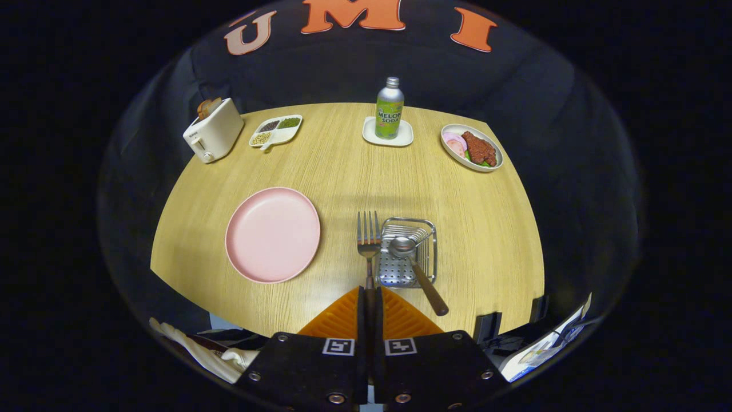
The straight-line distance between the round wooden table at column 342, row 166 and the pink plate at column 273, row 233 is 0.229 meters.
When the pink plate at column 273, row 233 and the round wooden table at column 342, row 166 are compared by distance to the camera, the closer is the pink plate.
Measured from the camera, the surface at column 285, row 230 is 0.332 meters away.
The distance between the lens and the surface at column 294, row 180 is 0.398 meters.
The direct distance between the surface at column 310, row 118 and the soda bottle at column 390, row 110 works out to 0.306 meters.
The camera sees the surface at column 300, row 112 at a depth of 0.547 meters.
